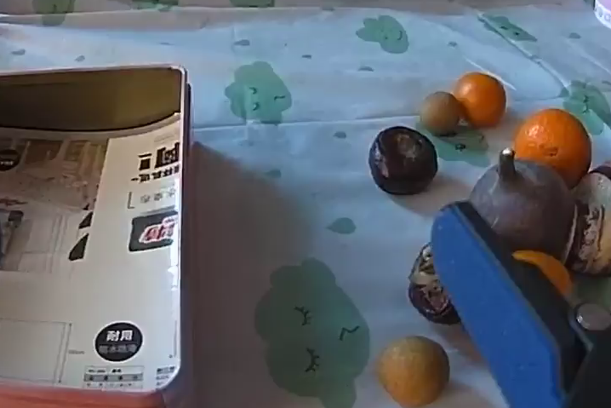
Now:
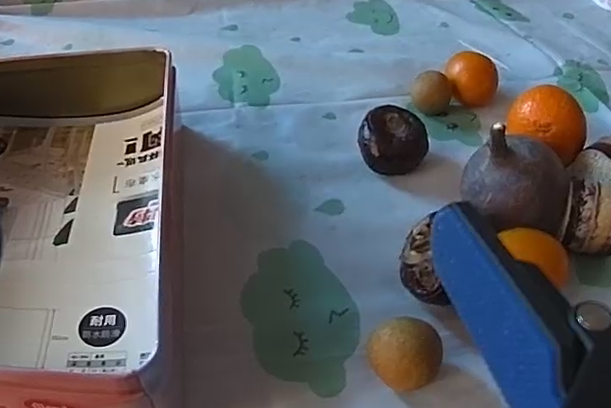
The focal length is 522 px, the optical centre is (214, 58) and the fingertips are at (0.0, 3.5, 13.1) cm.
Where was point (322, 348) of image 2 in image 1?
[333, 365]
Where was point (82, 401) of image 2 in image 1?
out of view
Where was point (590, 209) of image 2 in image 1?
[593, 233]
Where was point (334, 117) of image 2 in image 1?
[345, 136]
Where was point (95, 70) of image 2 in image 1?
[110, 84]
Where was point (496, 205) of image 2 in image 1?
[503, 227]
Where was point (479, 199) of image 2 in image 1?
[487, 221]
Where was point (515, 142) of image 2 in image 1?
[523, 167]
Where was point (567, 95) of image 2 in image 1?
[573, 119]
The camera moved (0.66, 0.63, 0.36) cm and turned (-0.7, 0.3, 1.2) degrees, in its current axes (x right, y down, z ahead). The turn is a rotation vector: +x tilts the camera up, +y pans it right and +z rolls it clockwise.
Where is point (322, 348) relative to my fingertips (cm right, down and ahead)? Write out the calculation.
In image 1: (333, 365)
Lens distortion: too large to triangulate
Depth by eye ≈ 16.3 cm
Right of the camera ≈ 3.9 cm
Down from the camera ≈ 10.4 cm
From the fingertips = (right, down, depth) - fingertips = (3.9, 10.4, 16.3) - (0.0, 3.5, 13.1) = (3.9, 6.9, 3.2) cm
Is that point where the fingertips would close? no
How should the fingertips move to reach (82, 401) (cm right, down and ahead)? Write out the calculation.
In image 1: out of view, so can't triangulate
Depth by eye ≈ 11.8 cm
Right of the camera ≈ -3.6 cm
Down from the camera ≈ 9.5 cm
From the fingertips = (right, down, depth) - fingertips = (-3.6, 9.5, 11.8) - (0.0, 3.5, 13.1) = (-3.6, 6.0, -1.3) cm
Is that point where the fingertips would close? no
